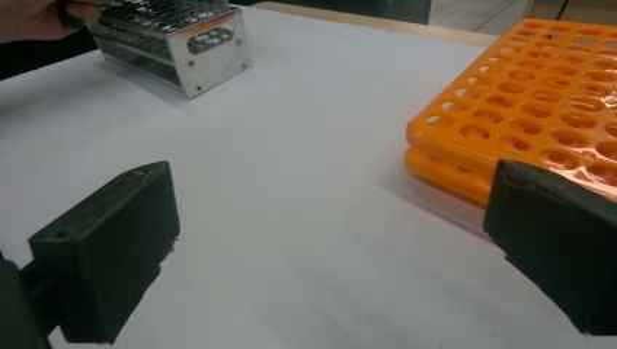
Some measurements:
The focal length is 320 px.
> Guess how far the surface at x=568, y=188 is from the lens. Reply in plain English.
Depth: 2.7 inches.
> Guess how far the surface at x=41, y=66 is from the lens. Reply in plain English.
Depth: 21.2 inches.
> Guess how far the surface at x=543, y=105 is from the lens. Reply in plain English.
Depth: 8.3 inches.
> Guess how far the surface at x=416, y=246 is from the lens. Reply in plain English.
Depth: 7.8 inches.
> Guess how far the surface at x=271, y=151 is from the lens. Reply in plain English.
Depth: 11.1 inches.
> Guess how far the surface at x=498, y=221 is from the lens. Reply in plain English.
Depth: 3.3 inches.
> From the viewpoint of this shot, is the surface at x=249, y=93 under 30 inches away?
Yes.
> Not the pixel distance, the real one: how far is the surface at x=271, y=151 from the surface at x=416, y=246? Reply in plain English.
Looks like 5.8 inches.
